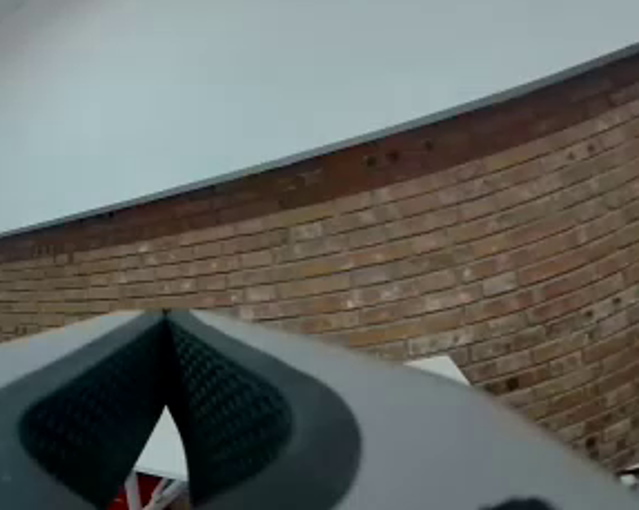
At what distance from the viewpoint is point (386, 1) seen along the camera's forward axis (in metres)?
0.975

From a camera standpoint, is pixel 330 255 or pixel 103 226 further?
pixel 103 226

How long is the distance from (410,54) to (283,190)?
0.601 m

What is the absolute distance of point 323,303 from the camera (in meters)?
1.146

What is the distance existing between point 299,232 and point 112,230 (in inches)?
31.62

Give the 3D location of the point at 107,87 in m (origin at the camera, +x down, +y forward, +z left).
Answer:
(-0.699, 1.117, 0.877)

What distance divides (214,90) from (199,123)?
137 millimetres

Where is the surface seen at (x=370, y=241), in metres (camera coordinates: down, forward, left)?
(-0.039, 1.131, -0.159)

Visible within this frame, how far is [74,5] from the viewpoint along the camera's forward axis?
45.73 inches

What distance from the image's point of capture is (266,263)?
117.5 cm

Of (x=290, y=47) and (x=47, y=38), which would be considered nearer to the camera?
(x=290, y=47)

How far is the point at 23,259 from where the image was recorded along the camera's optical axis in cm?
133.8

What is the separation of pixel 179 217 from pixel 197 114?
408mm

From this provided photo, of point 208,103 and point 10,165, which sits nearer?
point 208,103

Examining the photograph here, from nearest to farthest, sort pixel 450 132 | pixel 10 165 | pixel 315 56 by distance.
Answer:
pixel 315 56 < pixel 450 132 < pixel 10 165

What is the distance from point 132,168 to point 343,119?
0.788m

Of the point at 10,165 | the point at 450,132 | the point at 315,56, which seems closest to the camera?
the point at 315,56

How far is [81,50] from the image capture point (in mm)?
1149

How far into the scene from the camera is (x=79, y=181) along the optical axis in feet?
3.714

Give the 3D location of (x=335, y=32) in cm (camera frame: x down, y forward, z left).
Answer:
(-71.2, 99.9, -10.3)

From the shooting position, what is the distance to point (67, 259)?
1295 mm

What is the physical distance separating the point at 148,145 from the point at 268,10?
69.9 centimetres

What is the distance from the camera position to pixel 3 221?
1199 millimetres
